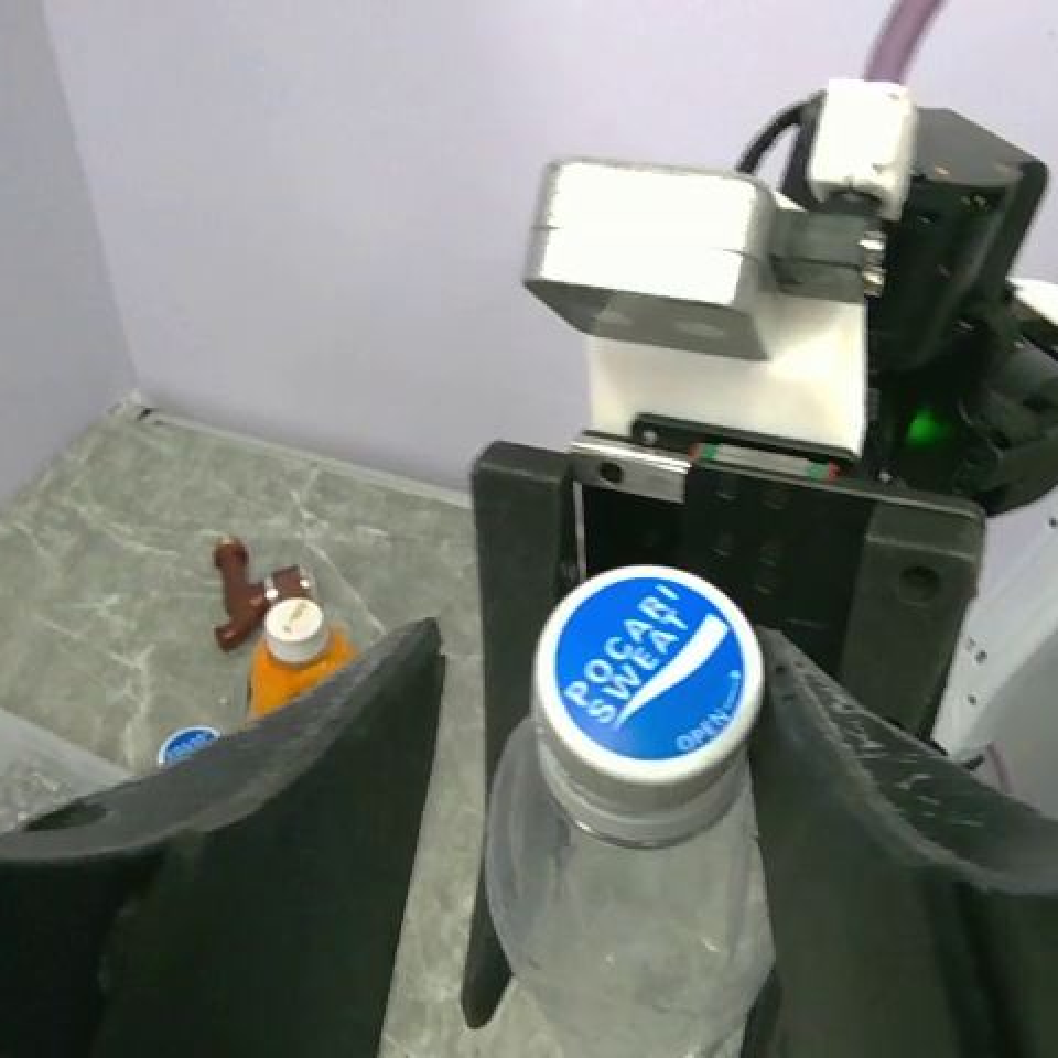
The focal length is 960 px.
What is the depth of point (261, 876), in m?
0.072
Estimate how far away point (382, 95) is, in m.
0.711
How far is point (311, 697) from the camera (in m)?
0.108
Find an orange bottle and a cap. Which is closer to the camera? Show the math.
Orange bottle: at (300, 651), depth ≈ 50.1 cm
Cap: at (651, 662), depth ≈ 12.2 cm
Compare the depths: 12.2 < 50.1
Closer to the camera: cap
